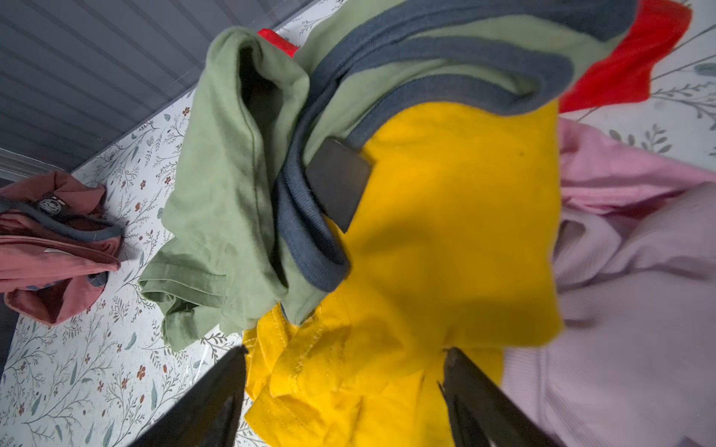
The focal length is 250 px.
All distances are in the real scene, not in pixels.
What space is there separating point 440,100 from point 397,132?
0.080ft

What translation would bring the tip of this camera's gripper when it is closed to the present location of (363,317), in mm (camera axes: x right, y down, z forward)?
(11, 2, 46)

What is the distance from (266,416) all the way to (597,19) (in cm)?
27.4

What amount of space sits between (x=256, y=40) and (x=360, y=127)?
0.063 metres

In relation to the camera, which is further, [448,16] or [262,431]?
[262,431]

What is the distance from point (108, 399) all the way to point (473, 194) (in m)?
0.507

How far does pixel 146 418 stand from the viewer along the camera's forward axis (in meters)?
0.304

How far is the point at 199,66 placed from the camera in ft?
1.564

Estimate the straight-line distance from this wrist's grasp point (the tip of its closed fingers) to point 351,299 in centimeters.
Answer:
5.0

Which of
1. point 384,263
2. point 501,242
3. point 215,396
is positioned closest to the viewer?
point 215,396

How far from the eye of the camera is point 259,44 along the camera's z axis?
123mm

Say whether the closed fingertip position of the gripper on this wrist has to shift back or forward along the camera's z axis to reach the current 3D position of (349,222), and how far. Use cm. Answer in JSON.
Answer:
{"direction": "forward", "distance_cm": 4.3}

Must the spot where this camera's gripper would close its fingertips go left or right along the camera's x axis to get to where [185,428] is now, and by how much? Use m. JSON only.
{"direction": "left", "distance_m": 0.036}

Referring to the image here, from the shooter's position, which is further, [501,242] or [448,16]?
[448,16]

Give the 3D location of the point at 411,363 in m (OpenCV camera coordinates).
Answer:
(0.033, 0.068, 0.125)

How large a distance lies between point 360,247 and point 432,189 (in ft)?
0.153

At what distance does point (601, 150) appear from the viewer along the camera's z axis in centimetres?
16.6

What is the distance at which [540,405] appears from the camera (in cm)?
13.4

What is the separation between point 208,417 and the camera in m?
0.065

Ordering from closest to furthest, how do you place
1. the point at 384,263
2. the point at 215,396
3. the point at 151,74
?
the point at 215,396 → the point at 384,263 → the point at 151,74

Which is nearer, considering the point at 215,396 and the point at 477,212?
the point at 215,396

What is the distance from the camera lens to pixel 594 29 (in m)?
0.105

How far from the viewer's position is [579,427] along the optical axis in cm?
13.0

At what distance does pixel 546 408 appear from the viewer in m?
0.135

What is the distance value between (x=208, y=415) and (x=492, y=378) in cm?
12.4

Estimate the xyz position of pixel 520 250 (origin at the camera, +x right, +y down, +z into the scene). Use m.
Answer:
(0.069, 0.012, 0.099)

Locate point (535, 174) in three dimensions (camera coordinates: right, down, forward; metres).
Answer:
(0.081, -0.017, 0.106)
